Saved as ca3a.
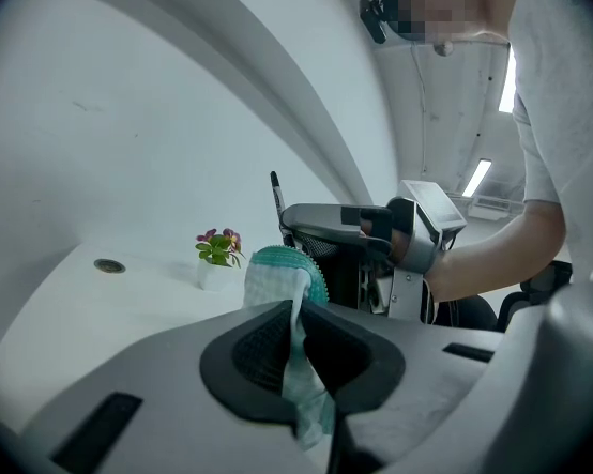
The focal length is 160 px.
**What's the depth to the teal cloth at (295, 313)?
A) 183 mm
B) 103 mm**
B

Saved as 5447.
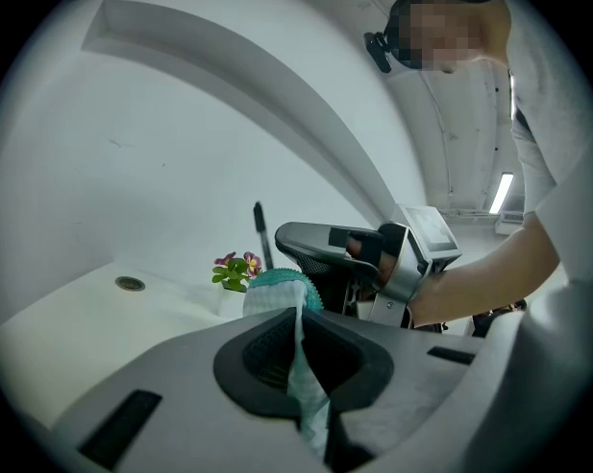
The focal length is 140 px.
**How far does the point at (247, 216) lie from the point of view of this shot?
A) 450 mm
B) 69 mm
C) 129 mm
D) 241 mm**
A

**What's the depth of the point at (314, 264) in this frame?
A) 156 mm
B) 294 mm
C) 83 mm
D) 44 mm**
A

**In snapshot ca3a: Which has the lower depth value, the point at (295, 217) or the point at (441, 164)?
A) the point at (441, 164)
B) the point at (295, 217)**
B

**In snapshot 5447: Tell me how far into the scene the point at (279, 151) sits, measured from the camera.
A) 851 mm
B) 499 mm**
B

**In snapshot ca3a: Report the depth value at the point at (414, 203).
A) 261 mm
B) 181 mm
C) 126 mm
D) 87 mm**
C

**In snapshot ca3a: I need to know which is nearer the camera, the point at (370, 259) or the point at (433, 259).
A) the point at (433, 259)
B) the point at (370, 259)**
A

